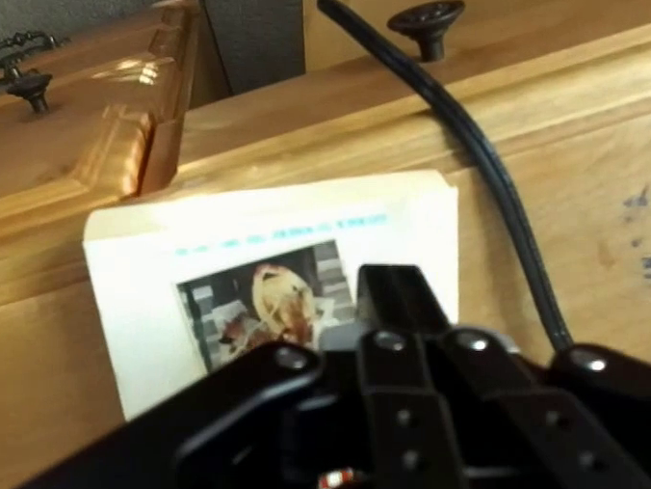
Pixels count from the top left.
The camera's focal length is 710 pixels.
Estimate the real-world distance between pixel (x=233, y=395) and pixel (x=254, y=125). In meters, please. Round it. About 0.18 m.
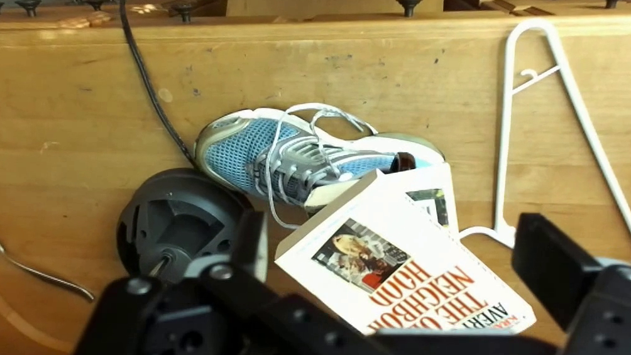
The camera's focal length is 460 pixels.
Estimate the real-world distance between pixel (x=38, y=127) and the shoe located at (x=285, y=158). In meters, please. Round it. About 0.32 m.
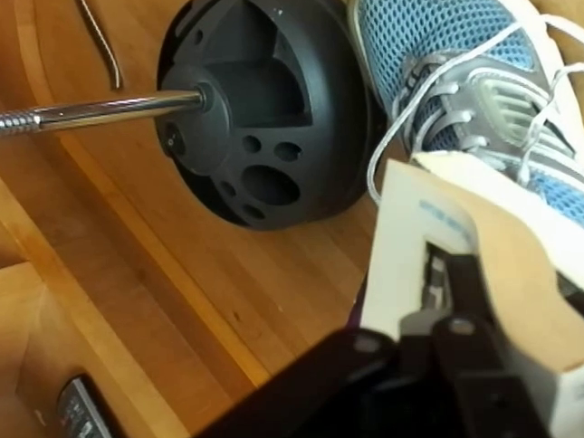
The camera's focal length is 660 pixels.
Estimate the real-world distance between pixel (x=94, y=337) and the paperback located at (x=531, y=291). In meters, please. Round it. About 0.35 m.
